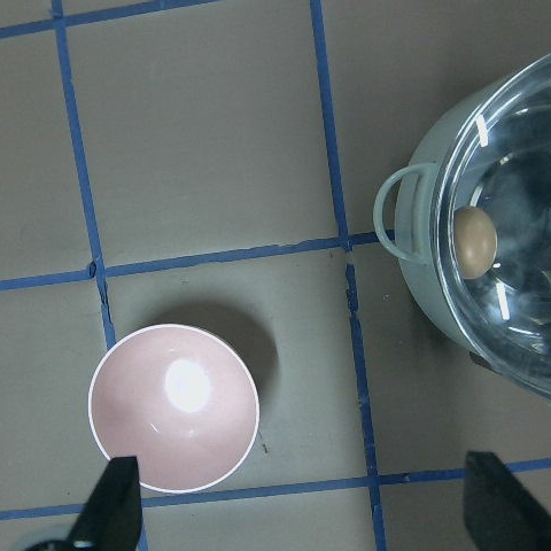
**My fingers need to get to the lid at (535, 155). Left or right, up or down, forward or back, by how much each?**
right by 0.220 m, up by 0.127 m and forward by 0.306 m

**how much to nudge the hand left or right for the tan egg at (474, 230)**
right by 0.157 m

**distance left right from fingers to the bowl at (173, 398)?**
left by 0.096 m

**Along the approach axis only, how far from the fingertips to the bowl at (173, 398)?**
0.351 m

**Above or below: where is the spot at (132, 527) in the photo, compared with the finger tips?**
below

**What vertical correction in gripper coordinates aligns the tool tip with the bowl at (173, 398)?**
down by 0.102 m

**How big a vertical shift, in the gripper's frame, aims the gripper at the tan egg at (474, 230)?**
up by 0.065 m

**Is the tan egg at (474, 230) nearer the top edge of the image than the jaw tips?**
yes

